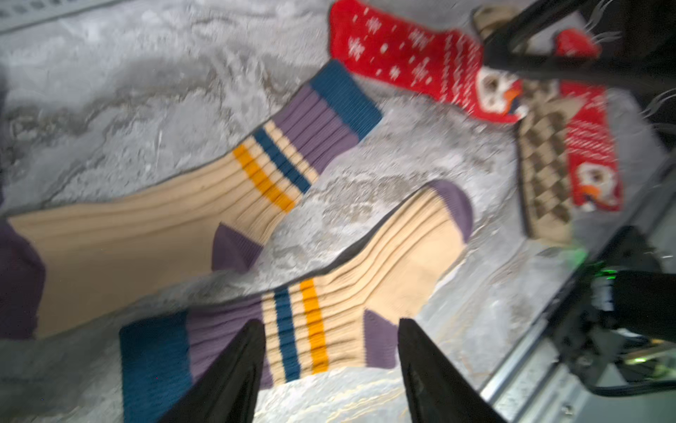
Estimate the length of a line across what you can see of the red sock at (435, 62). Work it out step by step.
True size ≈ 23.1 cm
Edges: (330, 23), (520, 93)
Apparent size = sqrt((520 - 330)^2 + (93 - 23)^2) = 202 px
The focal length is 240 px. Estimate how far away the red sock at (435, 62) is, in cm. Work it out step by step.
Distance = focal length * true size / apparent size = 240 * 23.1 / 202 = 27.4 cm
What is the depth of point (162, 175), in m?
0.190
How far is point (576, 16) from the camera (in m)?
0.355
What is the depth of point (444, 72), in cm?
26.4
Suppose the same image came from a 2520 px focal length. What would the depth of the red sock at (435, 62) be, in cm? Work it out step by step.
Distance = focal length * true size / apparent size = 2520 * 23.1 / 202 = 288.2 cm
